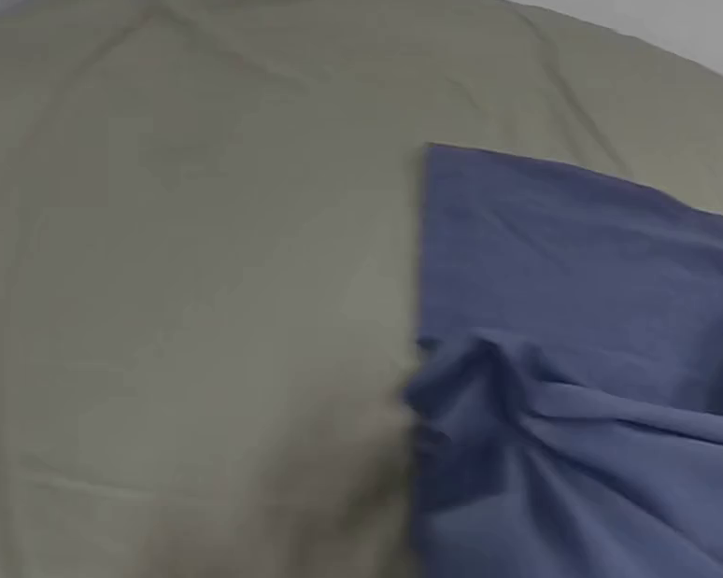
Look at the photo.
Operator: Between the surface at x=594, y=330 and the surface at x=335, y=118, which is further from where the shot was taken?
Robot: surface at x=335, y=118
Operator: How far from the camera would you say the surface at x=488, y=109 is, in cm? Just the number.
Robot: 40.3
Operator: distance from the surface at x=488, y=109 to the surface at x=490, y=95, in cm? Just the number.
Robot: 3.4
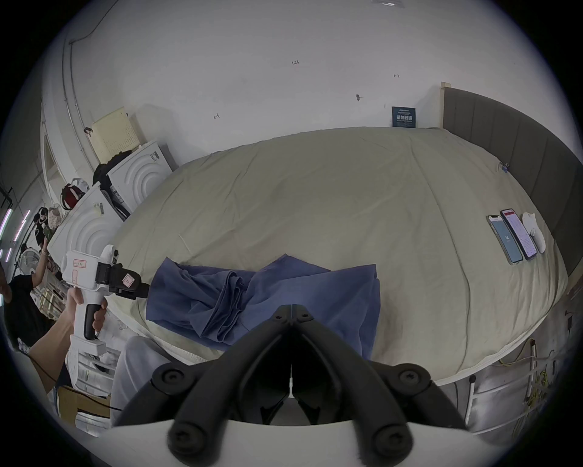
Operator: Between the surface at x=312, y=114 and the surface at x=172, y=149, which is further from where the shot was taken?
Robot: surface at x=172, y=149
Operator: How far from the camera would you say the surface at x=245, y=240 is, in cm? Just the number.
Robot: 37.2
Operator: distance from the surface at x=411, y=228 to the surface at x=172, y=149, in cm? Just the number.
Robot: 181.0
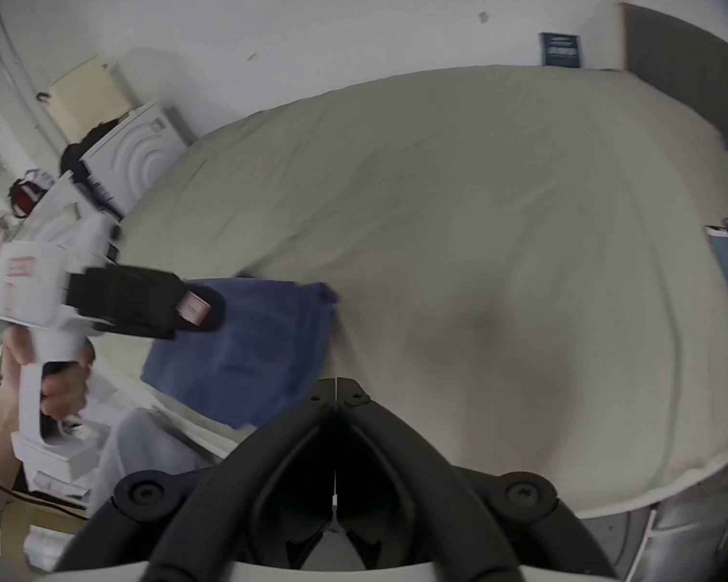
Operator: Between the surface at x=519, y=179 and the surface at x=504, y=450, which is further from where the shot was taken?
Robot: surface at x=519, y=179
Operator: How far from the camera would you say the surface at x=289, y=38 is, in cm? Just the number.
Robot: 77.0
Operator: distance from the surface at x=519, y=179 to the surface at x=367, y=24, in cm? Just the number.
Robot: 93.6
